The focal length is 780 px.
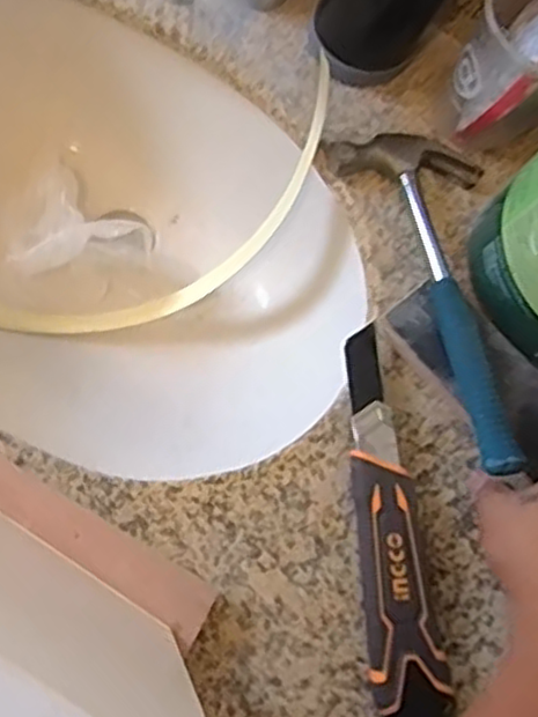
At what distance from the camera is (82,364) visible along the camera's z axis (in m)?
0.692

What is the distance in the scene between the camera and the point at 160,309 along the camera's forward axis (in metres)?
0.688

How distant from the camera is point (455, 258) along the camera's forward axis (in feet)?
1.922

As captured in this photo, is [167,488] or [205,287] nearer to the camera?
[167,488]

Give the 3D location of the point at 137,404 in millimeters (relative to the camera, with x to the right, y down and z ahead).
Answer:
(-120, 41, 692)

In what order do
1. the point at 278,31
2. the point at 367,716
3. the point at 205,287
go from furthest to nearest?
the point at 205,287
the point at 278,31
the point at 367,716

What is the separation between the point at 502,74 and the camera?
527 millimetres

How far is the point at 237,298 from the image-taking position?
72.3cm

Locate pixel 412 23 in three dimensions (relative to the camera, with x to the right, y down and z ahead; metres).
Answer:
(0.096, -0.232, 0.549)

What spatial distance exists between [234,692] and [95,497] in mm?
141

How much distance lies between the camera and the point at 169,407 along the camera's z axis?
69.2 cm

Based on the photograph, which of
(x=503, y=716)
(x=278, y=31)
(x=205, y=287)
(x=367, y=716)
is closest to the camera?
(x=503, y=716)

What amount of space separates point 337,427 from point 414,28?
0.282 m

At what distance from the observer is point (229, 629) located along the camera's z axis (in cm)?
48.7

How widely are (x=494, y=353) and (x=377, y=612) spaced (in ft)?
0.603

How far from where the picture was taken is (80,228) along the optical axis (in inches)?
24.81

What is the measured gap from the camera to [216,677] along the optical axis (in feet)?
1.567

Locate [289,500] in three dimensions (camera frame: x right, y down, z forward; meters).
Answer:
(0.011, 0.090, 0.515)

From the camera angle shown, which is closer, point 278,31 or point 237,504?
point 237,504

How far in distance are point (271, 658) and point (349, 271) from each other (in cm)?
32.3

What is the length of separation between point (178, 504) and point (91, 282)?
27.6 centimetres

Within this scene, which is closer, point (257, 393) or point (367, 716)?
point (367, 716)

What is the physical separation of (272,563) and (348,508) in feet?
0.200
